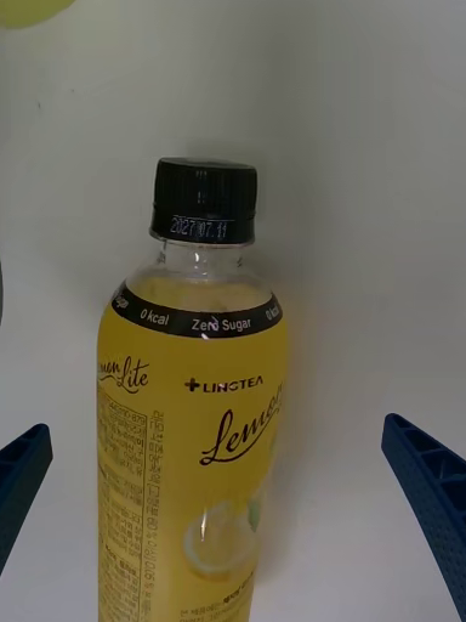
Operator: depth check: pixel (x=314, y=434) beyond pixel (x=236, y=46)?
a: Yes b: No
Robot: a
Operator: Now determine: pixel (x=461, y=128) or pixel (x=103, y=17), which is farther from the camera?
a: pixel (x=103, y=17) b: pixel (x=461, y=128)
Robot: a
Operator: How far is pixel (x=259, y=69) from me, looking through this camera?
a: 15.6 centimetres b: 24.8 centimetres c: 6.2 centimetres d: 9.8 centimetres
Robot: a
